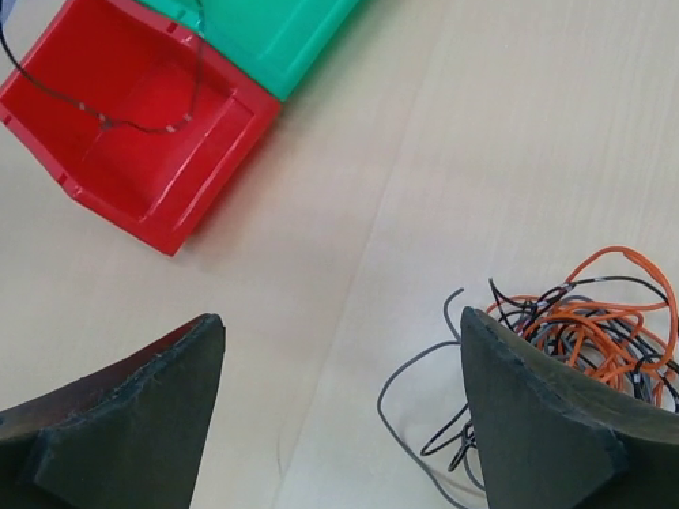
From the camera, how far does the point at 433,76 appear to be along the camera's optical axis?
0.327 meters

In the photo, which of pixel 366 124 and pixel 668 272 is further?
pixel 366 124

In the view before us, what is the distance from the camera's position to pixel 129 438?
0.297 feet

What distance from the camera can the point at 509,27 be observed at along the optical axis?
12.35 inches

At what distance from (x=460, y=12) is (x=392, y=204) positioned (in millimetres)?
132

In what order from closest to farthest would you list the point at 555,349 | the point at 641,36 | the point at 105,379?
1. the point at 105,379
2. the point at 555,349
3. the point at 641,36

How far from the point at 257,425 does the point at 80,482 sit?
24.2cm

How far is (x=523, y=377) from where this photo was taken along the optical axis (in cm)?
9.3

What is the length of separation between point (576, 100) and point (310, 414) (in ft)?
0.729

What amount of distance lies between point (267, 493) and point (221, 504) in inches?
1.20

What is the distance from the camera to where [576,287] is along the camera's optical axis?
10.01 inches

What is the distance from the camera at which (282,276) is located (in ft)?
1.085

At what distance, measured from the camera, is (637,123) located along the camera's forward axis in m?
0.265

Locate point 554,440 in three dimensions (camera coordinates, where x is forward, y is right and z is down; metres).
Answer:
(0.077, 0.031, 0.027)

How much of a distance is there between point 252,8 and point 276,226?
188mm

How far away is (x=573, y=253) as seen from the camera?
0.260 meters

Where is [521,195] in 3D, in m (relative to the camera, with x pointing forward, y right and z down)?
(0.280, 0.096, -0.031)

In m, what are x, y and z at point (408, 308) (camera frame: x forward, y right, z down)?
(0.289, 0.037, 0.029)

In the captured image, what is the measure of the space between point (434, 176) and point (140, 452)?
0.243 meters

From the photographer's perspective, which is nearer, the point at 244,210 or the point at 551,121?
the point at 551,121

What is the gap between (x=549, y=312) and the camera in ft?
0.744

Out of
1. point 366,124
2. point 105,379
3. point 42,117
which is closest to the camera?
point 105,379
